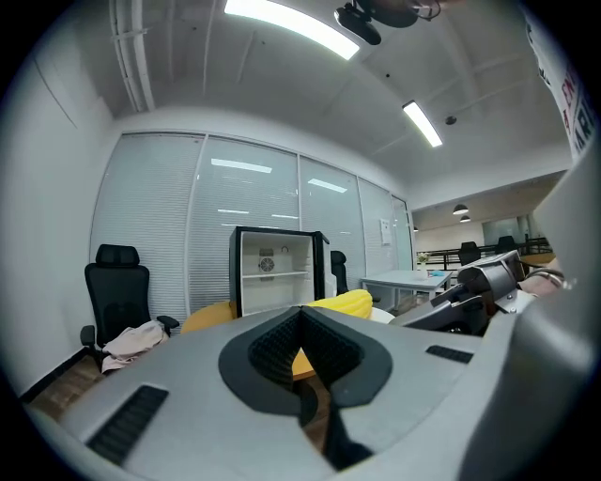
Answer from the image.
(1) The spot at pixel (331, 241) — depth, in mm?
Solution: 1656 mm.
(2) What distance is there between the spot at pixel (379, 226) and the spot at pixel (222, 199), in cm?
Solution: 233.6 cm.
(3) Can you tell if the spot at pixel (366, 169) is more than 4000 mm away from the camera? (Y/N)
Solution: N.
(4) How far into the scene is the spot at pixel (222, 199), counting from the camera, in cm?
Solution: 114.4 cm.
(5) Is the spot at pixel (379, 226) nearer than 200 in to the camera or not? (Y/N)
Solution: Y.
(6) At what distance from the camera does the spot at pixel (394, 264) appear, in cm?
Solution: 237.9 cm.
